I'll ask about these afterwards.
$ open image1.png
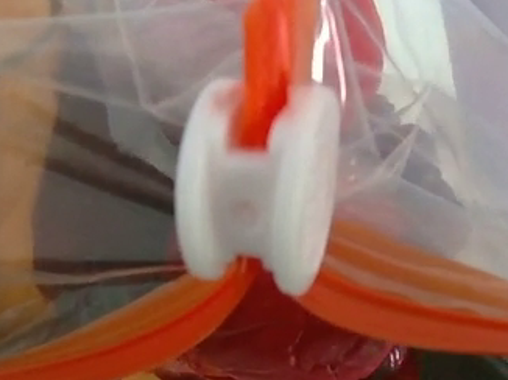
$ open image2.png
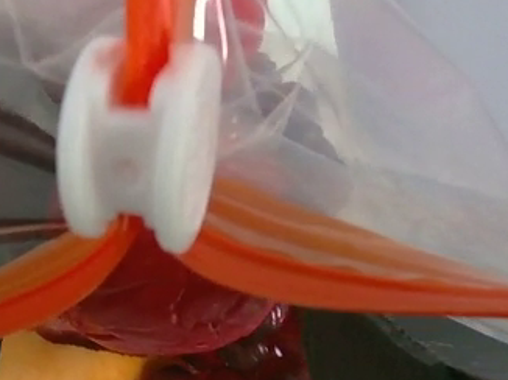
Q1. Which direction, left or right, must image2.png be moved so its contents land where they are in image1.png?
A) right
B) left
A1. A)

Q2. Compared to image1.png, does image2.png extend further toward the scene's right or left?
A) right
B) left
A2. A)

